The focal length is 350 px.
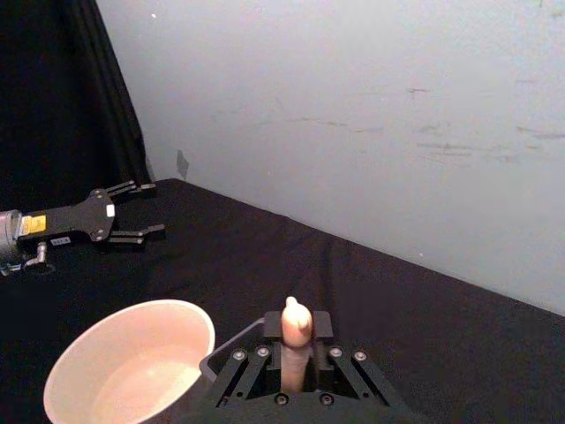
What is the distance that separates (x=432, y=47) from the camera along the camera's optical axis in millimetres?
348

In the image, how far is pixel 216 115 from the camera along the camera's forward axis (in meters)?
0.679

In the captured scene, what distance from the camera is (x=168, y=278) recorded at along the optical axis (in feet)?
1.647

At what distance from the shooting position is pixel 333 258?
0.491 m

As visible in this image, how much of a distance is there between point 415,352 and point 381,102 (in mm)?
277

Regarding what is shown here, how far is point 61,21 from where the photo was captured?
33.86 inches

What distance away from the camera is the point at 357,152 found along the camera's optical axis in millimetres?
468

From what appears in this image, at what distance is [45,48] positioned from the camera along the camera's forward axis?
85.1 centimetres

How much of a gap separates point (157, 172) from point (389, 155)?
769 mm

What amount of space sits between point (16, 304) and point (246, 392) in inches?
20.94

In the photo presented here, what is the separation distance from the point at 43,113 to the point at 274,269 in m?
0.790

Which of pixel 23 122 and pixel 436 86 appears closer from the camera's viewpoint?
pixel 436 86

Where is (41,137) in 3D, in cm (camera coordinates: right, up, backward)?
(-61.7, 19.4, -89.0)

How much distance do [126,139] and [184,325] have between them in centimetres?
79.6

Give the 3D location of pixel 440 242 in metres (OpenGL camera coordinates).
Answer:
(0.198, -0.037, -0.427)

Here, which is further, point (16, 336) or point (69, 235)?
point (16, 336)

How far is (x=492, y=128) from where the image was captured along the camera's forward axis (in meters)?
0.337

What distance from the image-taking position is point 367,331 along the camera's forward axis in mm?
365

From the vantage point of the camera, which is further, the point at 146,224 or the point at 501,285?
the point at 146,224

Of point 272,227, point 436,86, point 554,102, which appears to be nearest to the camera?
point 554,102

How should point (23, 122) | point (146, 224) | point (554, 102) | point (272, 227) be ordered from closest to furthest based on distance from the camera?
1. point (554, 102)
2. point (272, 227)
3. point (146, 224)
4. point (23, 122)

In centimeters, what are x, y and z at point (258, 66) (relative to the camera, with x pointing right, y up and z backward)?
(-3.5, 22.8, -54.2)

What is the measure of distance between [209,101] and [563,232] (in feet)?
1.925
